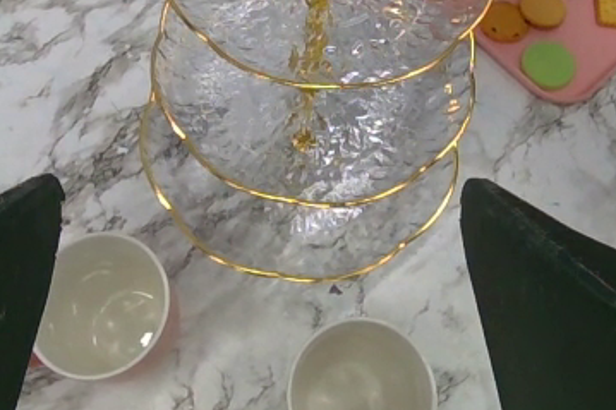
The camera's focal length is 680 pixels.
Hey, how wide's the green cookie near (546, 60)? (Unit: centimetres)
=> 4.5
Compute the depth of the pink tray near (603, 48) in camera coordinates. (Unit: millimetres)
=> 576
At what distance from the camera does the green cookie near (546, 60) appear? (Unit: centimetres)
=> 56.5
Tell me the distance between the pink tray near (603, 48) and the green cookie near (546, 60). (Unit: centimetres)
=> 5.6
